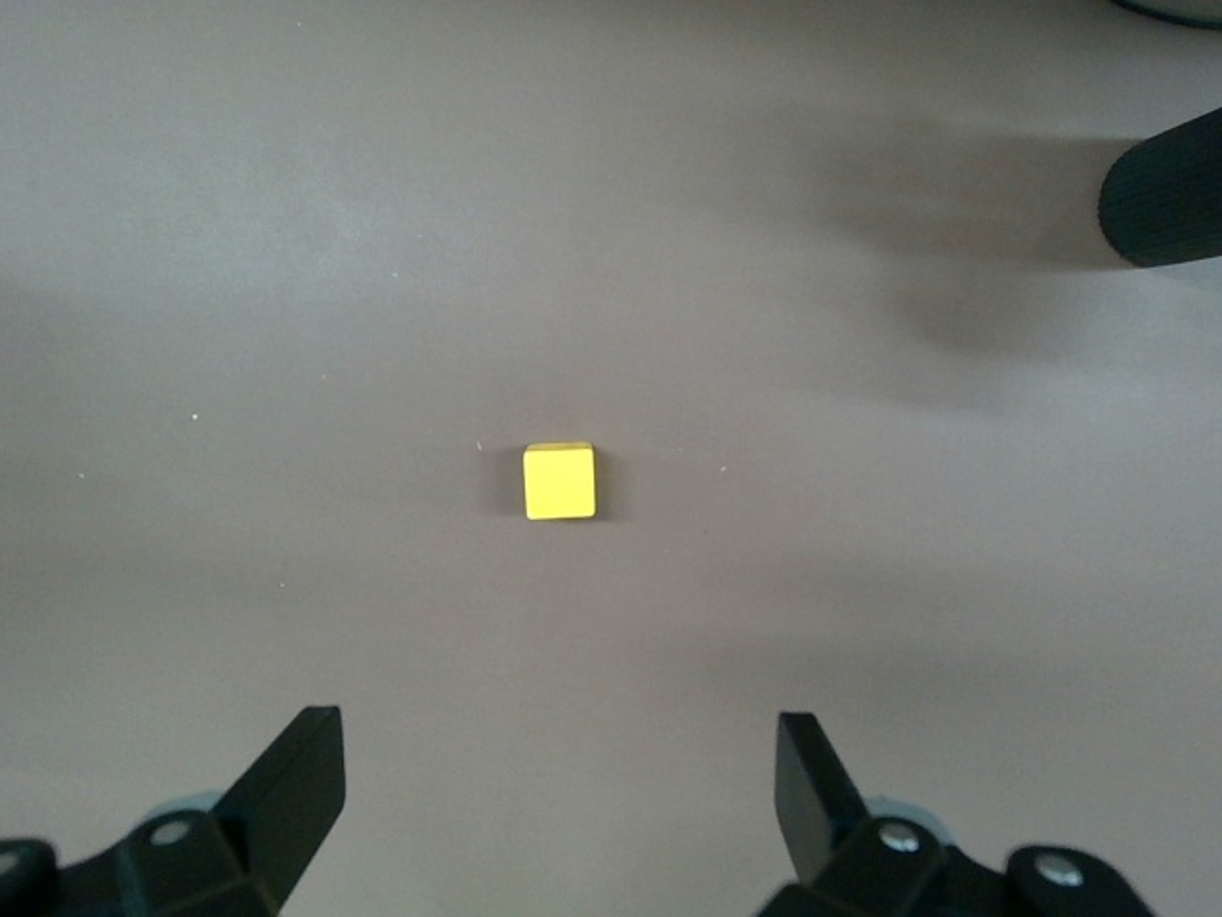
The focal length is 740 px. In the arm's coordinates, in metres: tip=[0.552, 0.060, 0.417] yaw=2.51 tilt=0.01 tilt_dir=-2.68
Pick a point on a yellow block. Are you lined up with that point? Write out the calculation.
Yellow block: pixel (560, 484)
Spot straight below the gripper: (592, 491)
Error right in the image ≈ -0.023 m
Error up in the image ≈ 0.006 m
Image right, in the arm's axes = (cos(yaw), sin(yaw)) = (cos(2.51), sin(2.51)) = (-0.807, 0.590)
Image up, in the arm's axes = (-sin(yaw), cos(yaw)) = (-0.590, -0.807)
Move = error right × image right + error up × image up = -0.023 × (-0.807, 0.590) + 0.006 × (-0.590, -0.807) = (0.015, -0.018) m
Goal = tip + move = (0.552, 0.060) + (0.015, -0.018) = (0.567, 0.042) m
Length of the move = √(0.015² + (-0.018)²) = 0.023 m
Lined up (within 0.02 m)? 0.023 ≥ 0.02, so no
